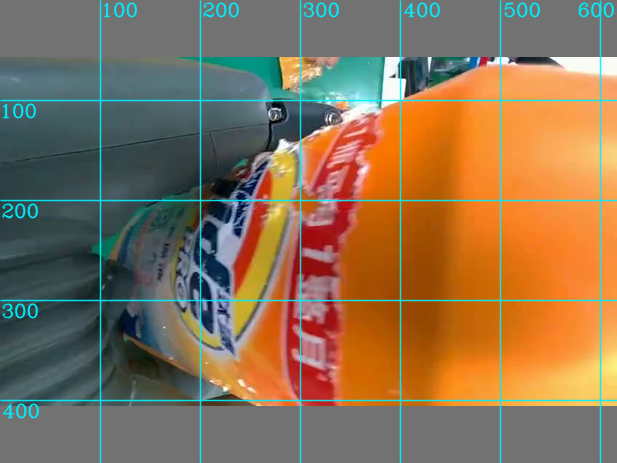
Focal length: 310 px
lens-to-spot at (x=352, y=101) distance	66 cm.
